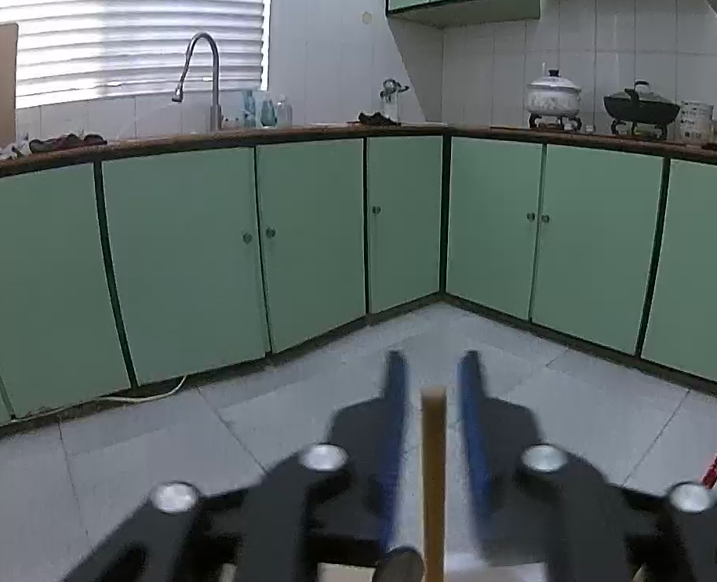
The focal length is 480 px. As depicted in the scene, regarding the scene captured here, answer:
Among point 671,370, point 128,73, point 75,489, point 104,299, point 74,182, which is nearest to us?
point 75,489

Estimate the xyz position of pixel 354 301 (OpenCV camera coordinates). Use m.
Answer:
(-0.017, 0.040, 1.844)

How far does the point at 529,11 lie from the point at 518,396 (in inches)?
69.09

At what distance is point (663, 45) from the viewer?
5.016ft

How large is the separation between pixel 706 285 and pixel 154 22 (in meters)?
2.187

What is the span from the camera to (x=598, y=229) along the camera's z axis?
1.479m

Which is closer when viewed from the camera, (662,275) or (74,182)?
(74,182)

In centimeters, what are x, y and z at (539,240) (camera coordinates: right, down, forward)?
(66.3, -18.3, 168.9)

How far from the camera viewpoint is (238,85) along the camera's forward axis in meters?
1.876

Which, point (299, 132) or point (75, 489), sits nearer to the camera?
point (75, 489)

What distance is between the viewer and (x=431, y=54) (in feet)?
8.029

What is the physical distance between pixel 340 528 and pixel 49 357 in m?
1.458

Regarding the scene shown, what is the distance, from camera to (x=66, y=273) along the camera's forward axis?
1.178 meters

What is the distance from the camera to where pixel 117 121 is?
1.615 m

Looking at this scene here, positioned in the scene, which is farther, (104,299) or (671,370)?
(671,370)

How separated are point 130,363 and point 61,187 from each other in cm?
55.8

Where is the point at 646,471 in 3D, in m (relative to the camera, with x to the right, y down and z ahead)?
(0.709, 0.481, 1.016)

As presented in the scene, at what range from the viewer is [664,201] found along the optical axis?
1.265 metres

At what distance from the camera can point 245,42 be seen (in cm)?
182.8

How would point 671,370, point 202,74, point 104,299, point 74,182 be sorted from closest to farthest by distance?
point 74,182, point 104,299, point 671,370, point 202,74

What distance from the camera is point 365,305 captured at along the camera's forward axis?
189.4 centimetres

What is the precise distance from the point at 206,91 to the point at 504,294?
1.478 metres

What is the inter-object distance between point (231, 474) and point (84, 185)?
84.2cm
